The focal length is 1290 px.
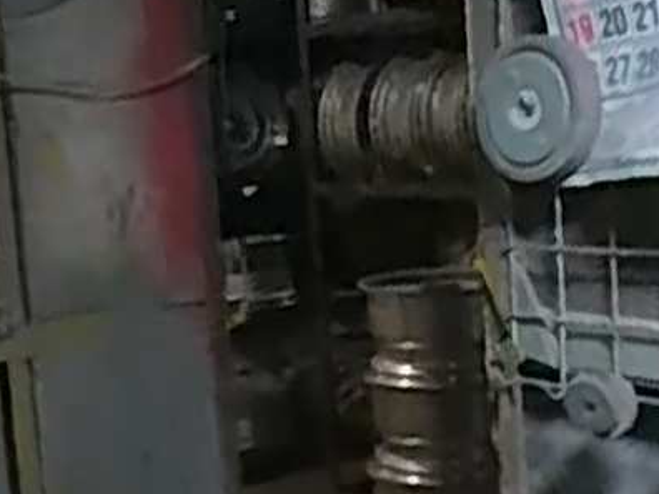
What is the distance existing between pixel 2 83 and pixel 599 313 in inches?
26.24

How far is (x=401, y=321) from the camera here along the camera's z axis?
281.6 cm

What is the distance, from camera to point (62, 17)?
1436 mm

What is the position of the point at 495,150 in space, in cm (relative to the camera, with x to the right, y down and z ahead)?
(12.7, -7.4, 99.2)

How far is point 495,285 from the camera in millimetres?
1049

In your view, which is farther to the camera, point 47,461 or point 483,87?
point 47,461

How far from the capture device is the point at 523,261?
1027 millimetres

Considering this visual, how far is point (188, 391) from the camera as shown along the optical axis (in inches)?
58.25

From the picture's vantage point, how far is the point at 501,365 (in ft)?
3.481

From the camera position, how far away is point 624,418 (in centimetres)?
95.1

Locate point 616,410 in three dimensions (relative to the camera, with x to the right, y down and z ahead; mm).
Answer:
(211, 120, 952)

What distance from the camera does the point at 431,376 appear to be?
9.454 ft

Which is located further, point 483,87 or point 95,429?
point 95,429

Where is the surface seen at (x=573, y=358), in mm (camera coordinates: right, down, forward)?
(190, 87, 1013)

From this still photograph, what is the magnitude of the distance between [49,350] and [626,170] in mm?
714

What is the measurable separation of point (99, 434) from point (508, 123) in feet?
2.206

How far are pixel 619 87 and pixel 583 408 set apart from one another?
23.3 centimetres

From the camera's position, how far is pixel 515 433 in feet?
3.454

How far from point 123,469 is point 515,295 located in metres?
0.592

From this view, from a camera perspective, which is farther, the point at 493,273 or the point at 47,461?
the point at 47,461

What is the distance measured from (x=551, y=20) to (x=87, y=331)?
67.9 centimetres
